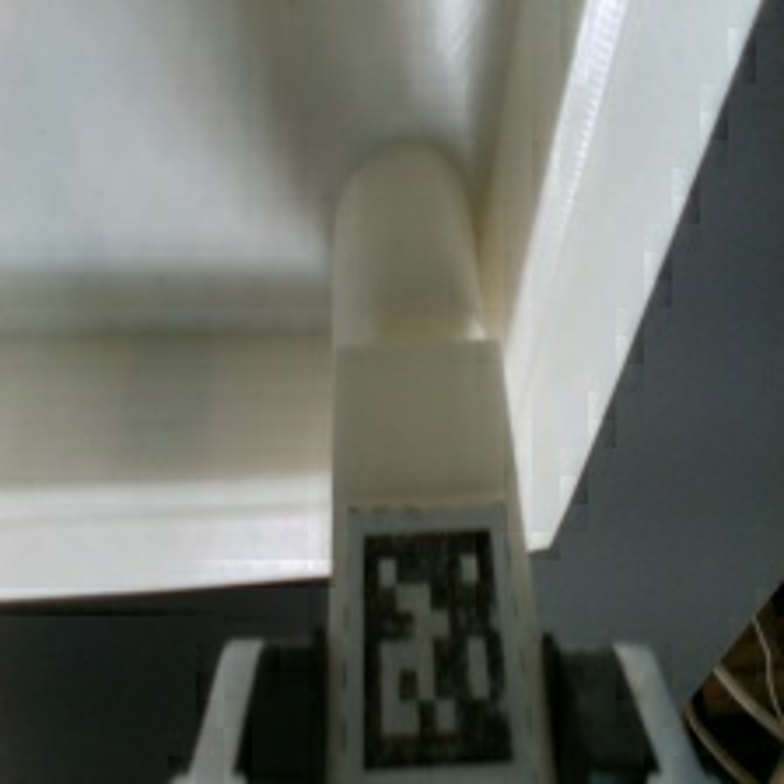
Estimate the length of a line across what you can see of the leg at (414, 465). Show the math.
True size ≈ 2.7 cm
Endpoints: (334, 465), (512, 465)
Size in pixels = 512 − 334 = 178 px
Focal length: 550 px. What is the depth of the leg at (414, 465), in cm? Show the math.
Distance from the camera = focal length × true size ÷ size in pixels = 550 × 2.7 ÷ 178 = 8.3 cm
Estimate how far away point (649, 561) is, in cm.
22.9
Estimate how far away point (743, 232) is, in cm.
14.7
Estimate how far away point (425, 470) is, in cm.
8.2
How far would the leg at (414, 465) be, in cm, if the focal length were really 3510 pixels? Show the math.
Distance from the camera = focal length × true size ÷ size in pixels = 3510 × 2.7 ÷ 178 = 53.2 cm
